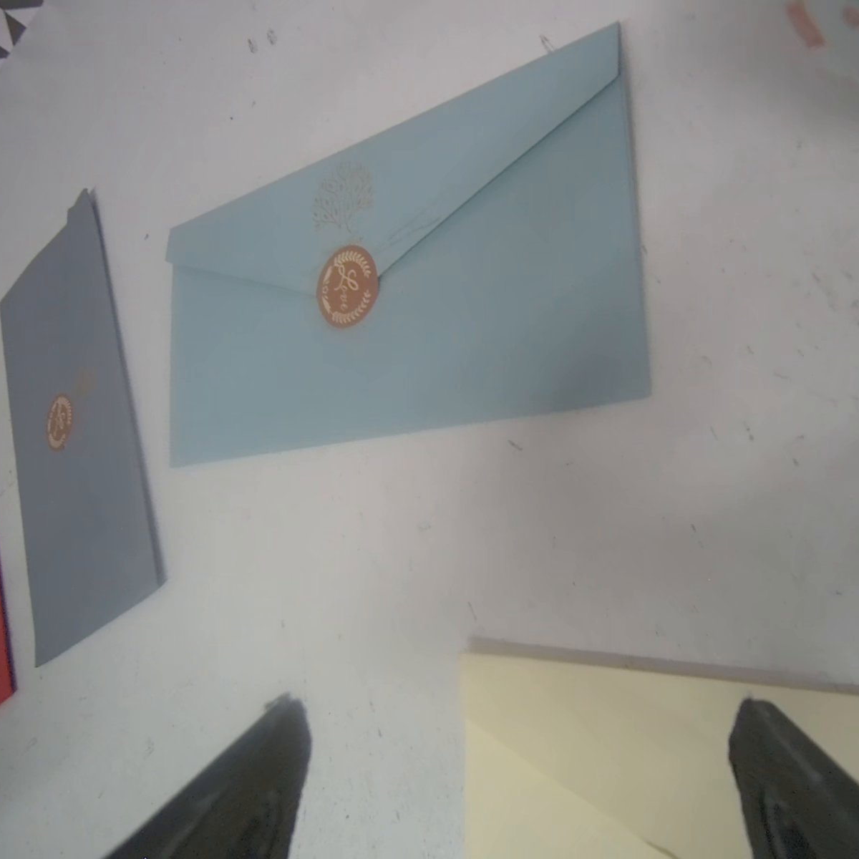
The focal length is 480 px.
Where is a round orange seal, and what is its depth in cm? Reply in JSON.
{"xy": [61, 409], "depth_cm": 26.6}
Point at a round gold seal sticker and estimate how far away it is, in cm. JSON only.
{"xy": [348, 284], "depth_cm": 18.2}
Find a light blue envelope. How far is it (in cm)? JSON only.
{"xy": [486, 201], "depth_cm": 16.0}
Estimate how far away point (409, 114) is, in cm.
17.7
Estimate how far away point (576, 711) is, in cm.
13.6
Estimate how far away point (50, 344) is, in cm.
27.8
